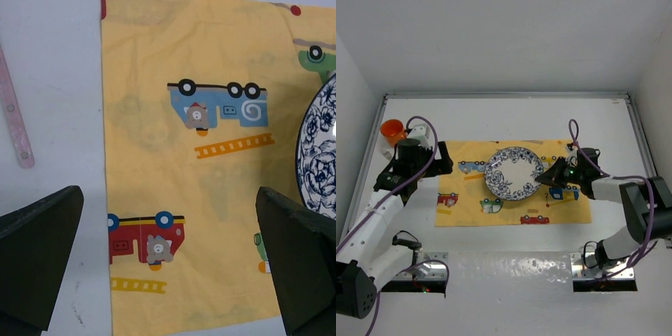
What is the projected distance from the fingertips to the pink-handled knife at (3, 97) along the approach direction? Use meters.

0.135

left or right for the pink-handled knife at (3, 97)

left

